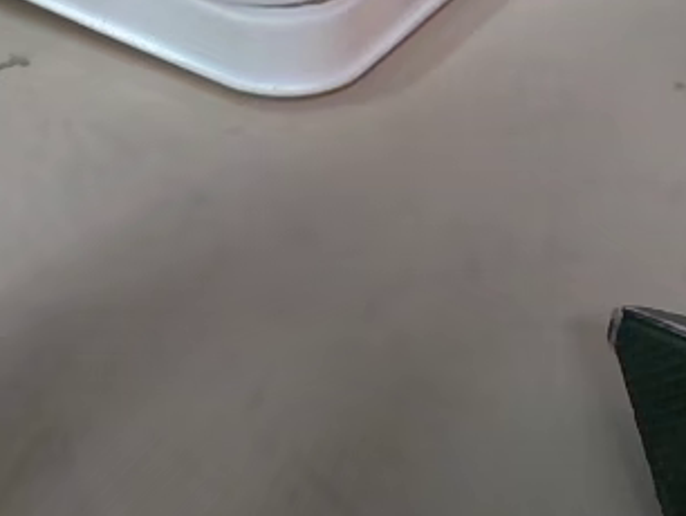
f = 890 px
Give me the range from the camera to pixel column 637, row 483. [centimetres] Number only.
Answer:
10
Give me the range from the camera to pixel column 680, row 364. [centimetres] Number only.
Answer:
9
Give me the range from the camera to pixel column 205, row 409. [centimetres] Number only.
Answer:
11
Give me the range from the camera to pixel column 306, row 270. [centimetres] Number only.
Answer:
13
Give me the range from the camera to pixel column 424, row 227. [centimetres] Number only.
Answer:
13
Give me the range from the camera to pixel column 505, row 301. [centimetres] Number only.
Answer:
12
